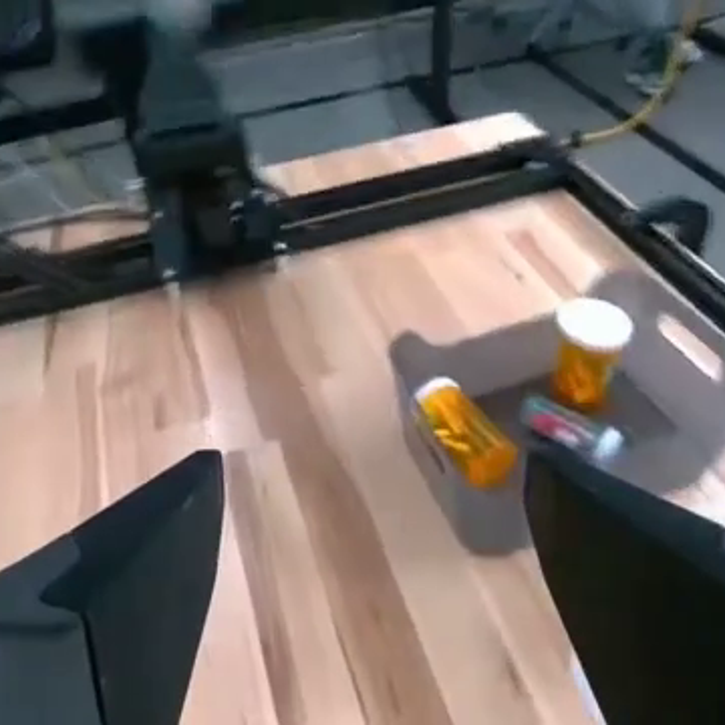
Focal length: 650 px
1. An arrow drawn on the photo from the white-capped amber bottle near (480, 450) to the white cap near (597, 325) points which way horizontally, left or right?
right
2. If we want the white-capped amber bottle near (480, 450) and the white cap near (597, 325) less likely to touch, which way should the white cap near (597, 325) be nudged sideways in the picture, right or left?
right
